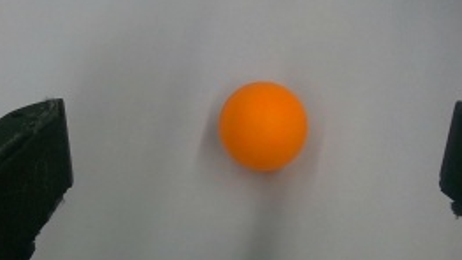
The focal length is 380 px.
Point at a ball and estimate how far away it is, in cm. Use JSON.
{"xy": [264, 125], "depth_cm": 15.9}
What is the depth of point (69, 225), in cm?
19.4
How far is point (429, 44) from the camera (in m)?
0.201
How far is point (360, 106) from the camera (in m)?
0.195
